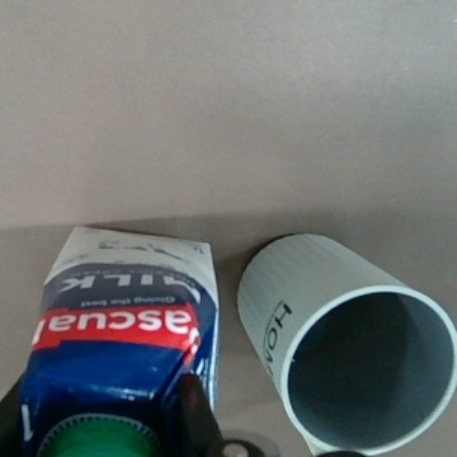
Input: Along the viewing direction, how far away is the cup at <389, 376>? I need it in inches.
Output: Roughly 11.9in.
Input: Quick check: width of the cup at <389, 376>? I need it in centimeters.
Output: roughly 7.8cm
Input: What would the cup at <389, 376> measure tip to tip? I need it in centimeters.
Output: Around 11.7cm, longest side.
